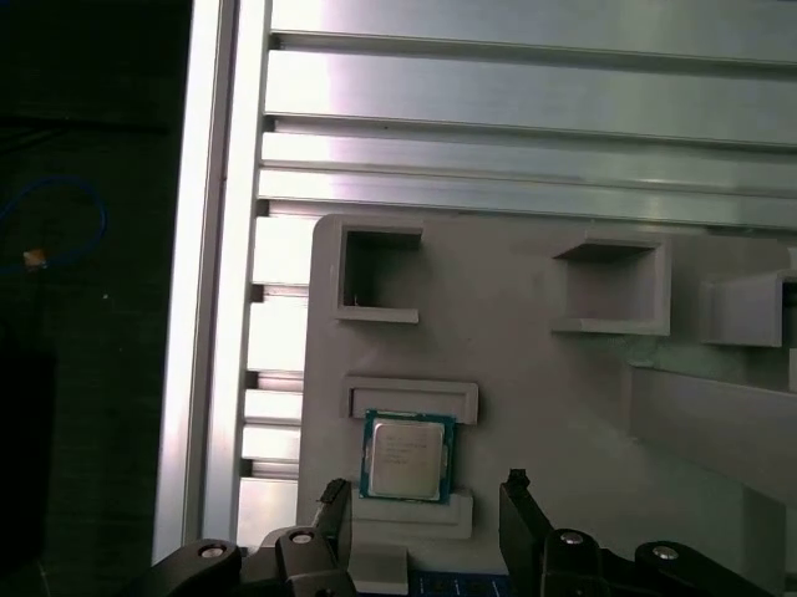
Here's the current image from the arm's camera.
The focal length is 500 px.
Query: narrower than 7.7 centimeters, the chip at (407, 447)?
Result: yes
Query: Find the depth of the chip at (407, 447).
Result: 20.5 centimeters
